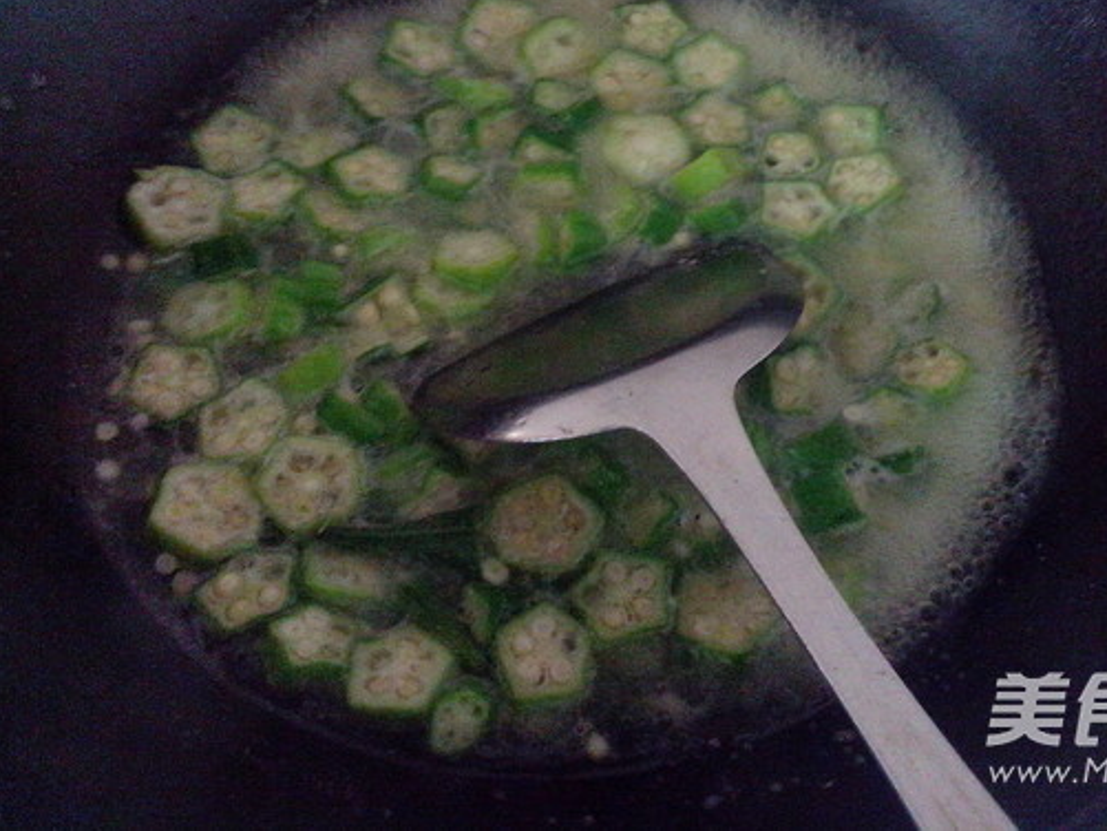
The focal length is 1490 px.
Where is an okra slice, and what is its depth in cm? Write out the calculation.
Position in the image: (544, 527)
Edge pixels: (485, 524), (602, 527)
Apparent span = sqrt((602 - 485)^2 + (527 - 524)^2) = 117 px
Physical span ≈ 2.1 cm
Depth = focal length * physical span / apparent span = 1490 * 2.1 / 117 = 26.7 cm
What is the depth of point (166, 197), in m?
0.295
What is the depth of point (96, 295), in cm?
28.8
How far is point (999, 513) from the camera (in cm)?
26.4
